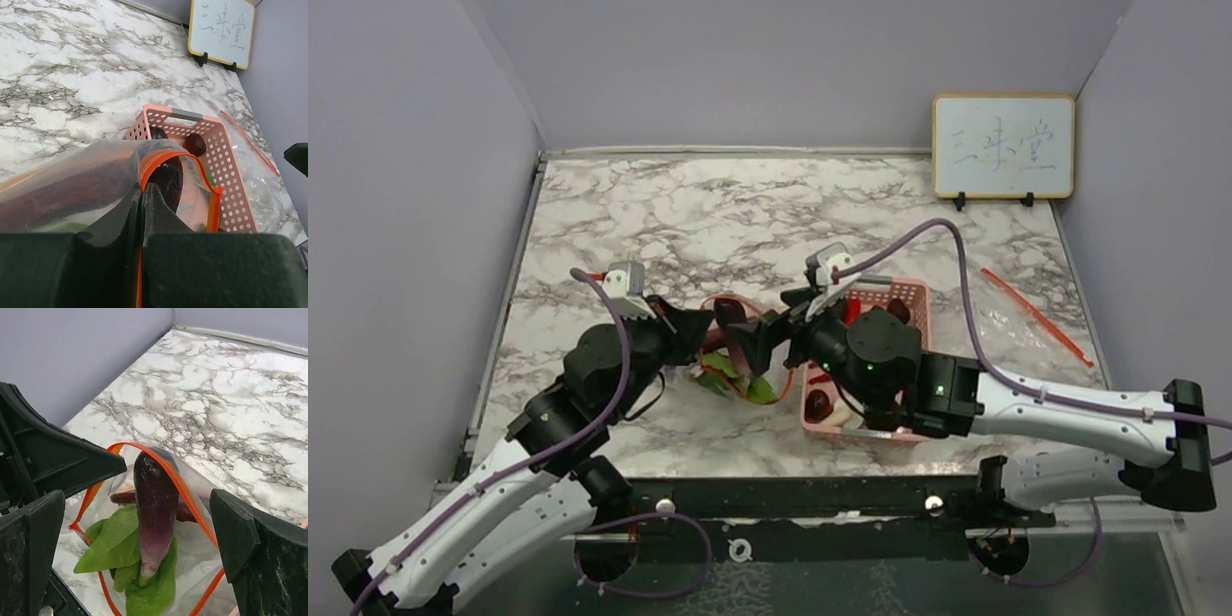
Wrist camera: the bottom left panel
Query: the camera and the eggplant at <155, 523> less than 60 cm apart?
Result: yes
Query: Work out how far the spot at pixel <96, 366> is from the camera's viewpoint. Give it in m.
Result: about 0.700 m
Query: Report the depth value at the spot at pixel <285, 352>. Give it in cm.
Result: about 63.2 cm
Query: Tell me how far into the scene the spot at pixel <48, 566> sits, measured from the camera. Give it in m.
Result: about 0.121 m
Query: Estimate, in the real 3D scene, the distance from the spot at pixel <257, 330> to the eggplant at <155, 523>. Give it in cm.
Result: about 65.8 cm
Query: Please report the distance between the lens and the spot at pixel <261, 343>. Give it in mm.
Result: about 671 mm
